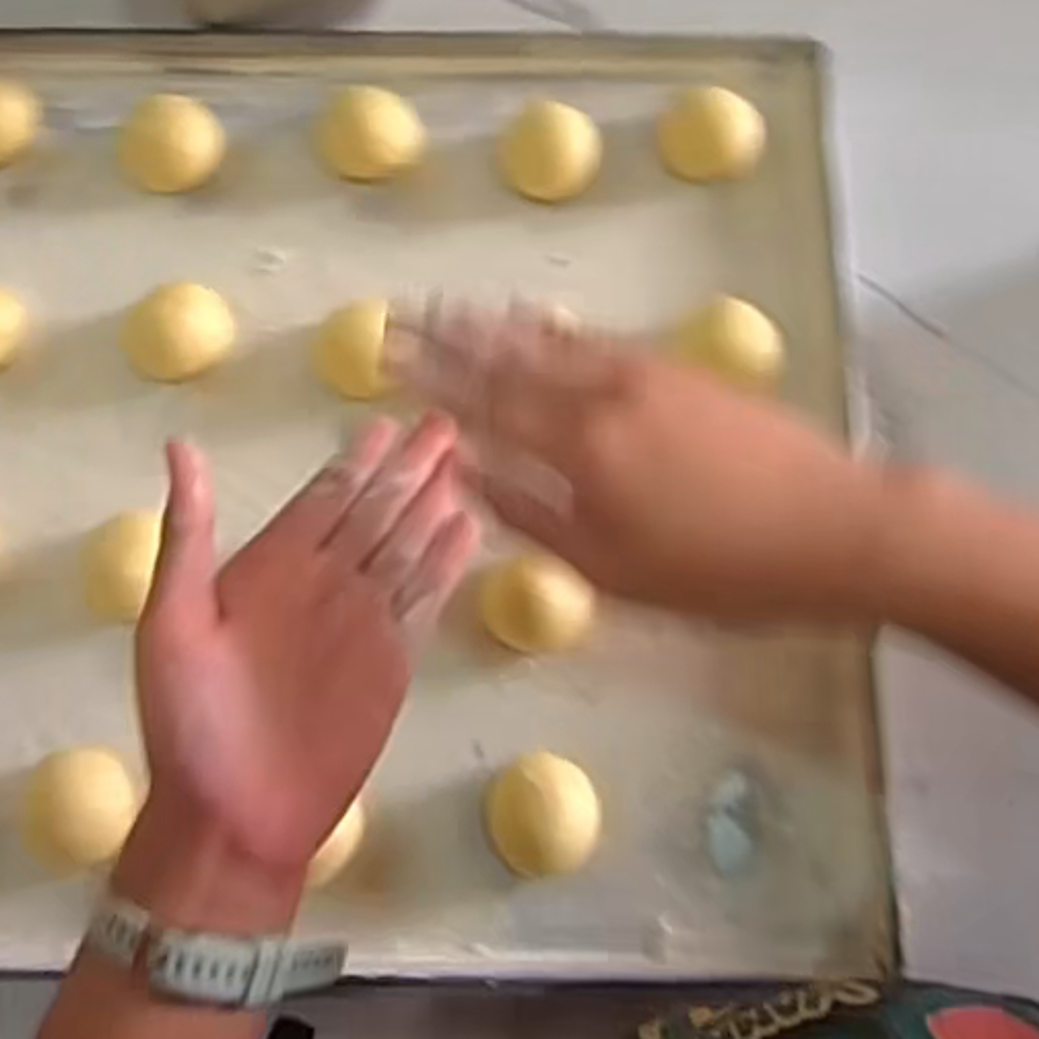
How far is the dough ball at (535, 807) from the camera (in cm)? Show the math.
Edge pixels: (537, 750), (537, 880)
Actual size: about 5.2 cm
Size in the image = 880 - 750 = 130 px
Focal length: about 1180 px
Depth = focal length * actual size / size in the image = 1180 * 5.2 / 130 = 47.2 cm
